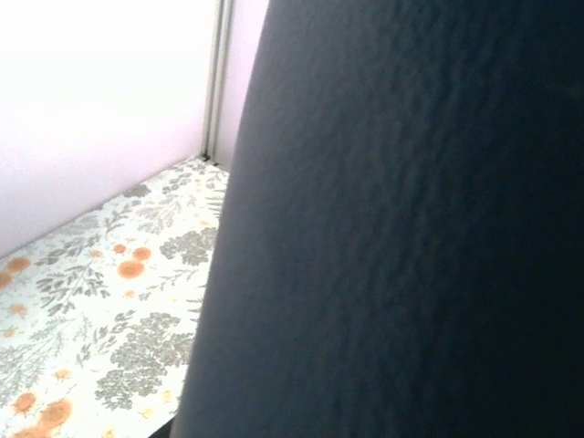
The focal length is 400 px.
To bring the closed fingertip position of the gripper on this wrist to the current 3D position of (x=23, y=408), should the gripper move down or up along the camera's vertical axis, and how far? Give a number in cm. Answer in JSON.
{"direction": "down", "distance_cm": 18.2}

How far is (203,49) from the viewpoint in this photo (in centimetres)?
85.4

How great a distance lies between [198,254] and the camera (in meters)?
0.72

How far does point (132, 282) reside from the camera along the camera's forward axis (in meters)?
0.64

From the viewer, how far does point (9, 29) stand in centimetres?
49.8

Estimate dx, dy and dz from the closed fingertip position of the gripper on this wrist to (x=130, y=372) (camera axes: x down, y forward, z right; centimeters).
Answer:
(16.5, 42.8, -21.6)

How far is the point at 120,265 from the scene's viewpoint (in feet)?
2.18

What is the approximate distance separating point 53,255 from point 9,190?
119 mm

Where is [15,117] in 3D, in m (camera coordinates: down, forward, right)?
(-0.138, 0.553, -0.373)

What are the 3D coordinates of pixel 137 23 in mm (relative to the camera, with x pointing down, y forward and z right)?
(-324, 665, -255)

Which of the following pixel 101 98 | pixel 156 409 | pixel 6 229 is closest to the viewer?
pixel 156 409

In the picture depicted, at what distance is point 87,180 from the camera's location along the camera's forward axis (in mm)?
719

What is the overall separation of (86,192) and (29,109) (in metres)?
0.20

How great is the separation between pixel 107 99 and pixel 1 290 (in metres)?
0.34

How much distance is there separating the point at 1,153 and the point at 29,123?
0.06 m

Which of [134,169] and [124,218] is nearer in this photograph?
[124,218]

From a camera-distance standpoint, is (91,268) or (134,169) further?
(134,169)

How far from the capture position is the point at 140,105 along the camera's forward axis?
29.76 inches

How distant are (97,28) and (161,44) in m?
0.14

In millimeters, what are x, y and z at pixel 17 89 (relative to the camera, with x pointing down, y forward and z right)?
(-170, 538, -361)

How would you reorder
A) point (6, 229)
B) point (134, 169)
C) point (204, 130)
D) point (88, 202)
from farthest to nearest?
point (204, 130) → point (134, 169) → point (88, 202) → point (6, 229)

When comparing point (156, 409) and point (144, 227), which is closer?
point (156, 409)

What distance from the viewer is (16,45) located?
51.3 cm

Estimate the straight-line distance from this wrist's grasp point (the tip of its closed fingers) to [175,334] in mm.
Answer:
534

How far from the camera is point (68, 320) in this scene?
0.56 m

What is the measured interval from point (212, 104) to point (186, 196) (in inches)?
9.92
